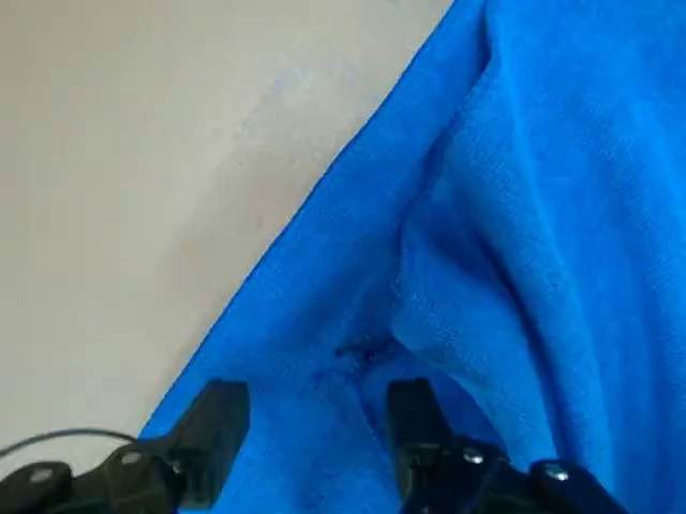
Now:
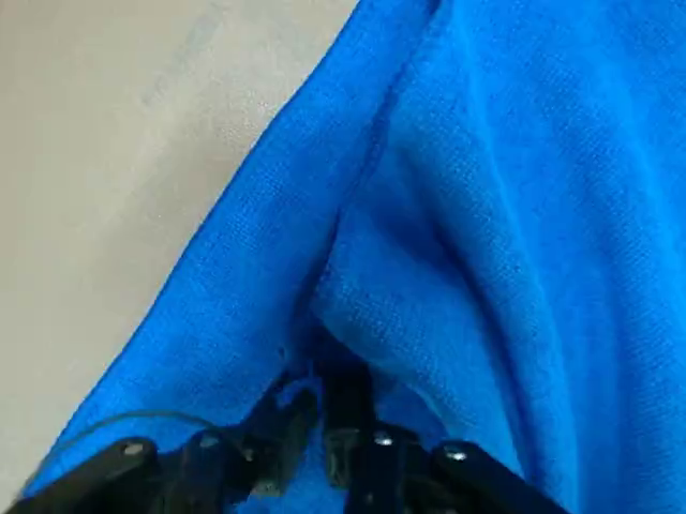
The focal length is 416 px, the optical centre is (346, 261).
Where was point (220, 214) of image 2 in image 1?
[292, 231]
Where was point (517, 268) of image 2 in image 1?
[553, 284]
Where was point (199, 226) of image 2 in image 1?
[274, 240]
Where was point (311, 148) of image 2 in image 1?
[372, 175]
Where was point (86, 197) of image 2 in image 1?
[182, 214]
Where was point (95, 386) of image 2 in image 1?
[180, 374]
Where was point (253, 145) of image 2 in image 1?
[323, 172]
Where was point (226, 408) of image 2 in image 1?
[289, 400]
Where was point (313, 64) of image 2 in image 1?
[376, 104]
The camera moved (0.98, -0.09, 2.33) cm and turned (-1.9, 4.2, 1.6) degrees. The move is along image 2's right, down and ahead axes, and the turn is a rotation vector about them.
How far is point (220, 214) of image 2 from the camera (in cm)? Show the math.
Same point in image 1: (292, 231)
Lens distortion: small
With the camera's turn undone = (292, 231) rotated by (1.9, -4.2, -1.6) degrees = (259, 219)
Shift in x = 259 − 220 = 39 px
Pixels from centre = 259 − 346 = -87 px
Depth = (focal length × move right − pixels from centre × move ahead) ÷ shift = (416 × 0.98 − (-87) × 2.33) ÷ 39 = (407.68 − (-202.71)) ÷ 39 = 610.39 ÷ 39 = 15.7 cm
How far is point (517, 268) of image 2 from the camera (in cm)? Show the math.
Same point in image 1: (553, 284)
Lens distortion: small
With the camera's turn undone = (553, 284) rotated by (1.9, -4.2, -1.6) degrees = (516, 264)
Shift in y = 264 − 268 = -4 px, too small to triangulate
Depth by eye ≈ 14.7 cm
